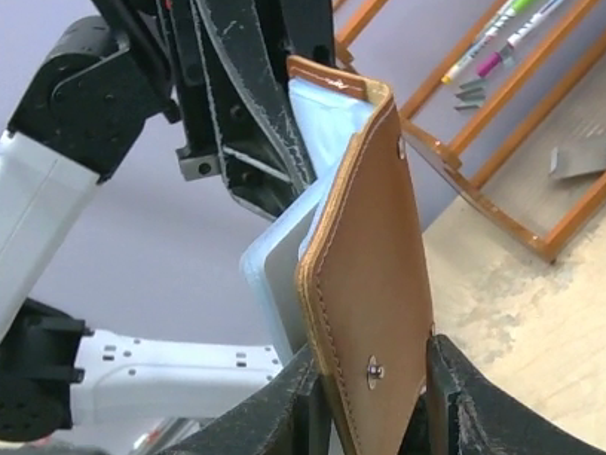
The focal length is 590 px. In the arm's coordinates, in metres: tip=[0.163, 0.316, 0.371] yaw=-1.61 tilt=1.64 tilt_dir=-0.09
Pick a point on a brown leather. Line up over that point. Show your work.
Brown leather: at (361, 271)
Spot straight below the gripper: (378, 347)
Gap right in the picture ≈ 0.012 m (as if seen from straight overhead; perspective puts the point's pixel left of the landing spot)
Gap up in the picture ≈ 0.006 m
Picture right, in the arm's axes = (cos(yaw), sin(yaw)) = (cos(-1.61), sin(-1.61)) = (-0.039, -0.999)
Picture up, in the arm's axes = (-sin(yaw), cos(yaw)) = (0.999, -0.039)
Move = gap right × picture right + gap up × picture up = 0.012 × (-0.039, -0.999) + 0.006 × (0.999, -0.039) = (0.006, -0.012) m
New position = tip + move = (0.163, 0.316) + (0.006, -0.012) = (0.169, 0.304) m
Length of the move = √(0.006² + (-0.012)²) = 0.013 m
Lined up to begin with (within 0.02 m)? 0.013 < 0.02, so yes
